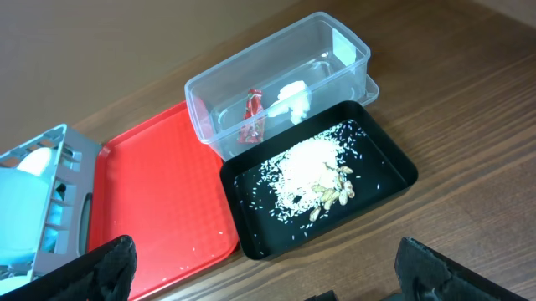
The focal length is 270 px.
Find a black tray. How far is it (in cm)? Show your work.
Position in the image: (383, 176)
Edges: (233, 217), (390, 139)
Apparent size = sqrt((390 - 233)^2 + (217 - 139)^2) = 175 px
True size ≈ 27.0 cm
Distance = focal length * true size / apparent size = 270 * 27.0 / 175 = 41.7 cm
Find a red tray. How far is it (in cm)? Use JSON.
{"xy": [159, 204], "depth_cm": 52.6}
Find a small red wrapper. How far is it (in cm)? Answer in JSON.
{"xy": [252, 130], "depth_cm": 45.6}
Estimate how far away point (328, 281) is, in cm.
36.1
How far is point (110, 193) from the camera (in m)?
0.586
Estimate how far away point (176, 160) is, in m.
0.575
